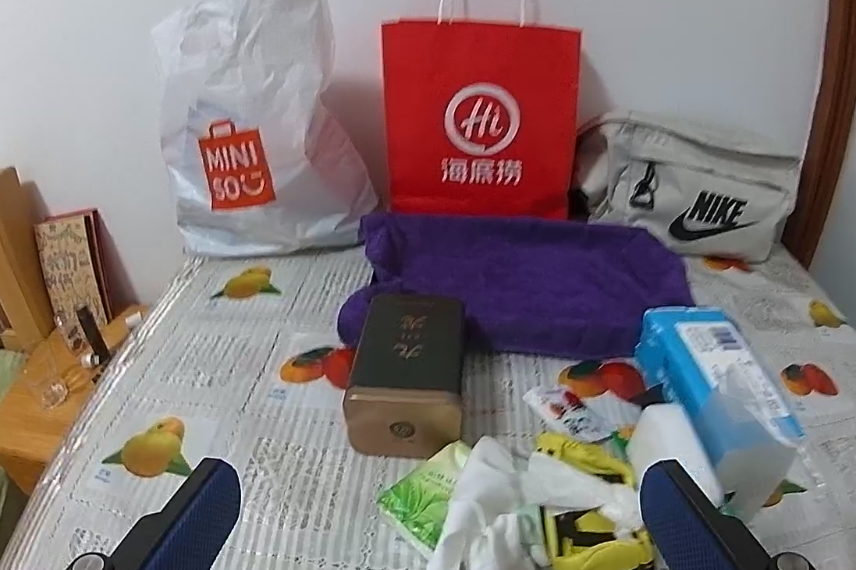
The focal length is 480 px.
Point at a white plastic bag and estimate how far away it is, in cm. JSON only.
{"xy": [250, 135], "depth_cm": 44.2}
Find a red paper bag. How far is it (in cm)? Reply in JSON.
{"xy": [479, 112], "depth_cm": 51.4}
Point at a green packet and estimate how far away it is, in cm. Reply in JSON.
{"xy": [419, 498], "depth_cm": 28.5}
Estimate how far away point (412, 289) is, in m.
0.508
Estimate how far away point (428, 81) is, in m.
0.494
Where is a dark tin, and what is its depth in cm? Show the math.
Location: (406, 373)
Endpoints: (351, 374), (462, 378)
Size in the image = sqrt((462 - 351)^2 + (378 - 374)^2) = 111 px
Physical size ≈ 7.7 cm
Distance = focal length * physical size / size in the image = 480 * 7.7 / 111 = 33.3 cm
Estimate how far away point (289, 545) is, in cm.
27.9
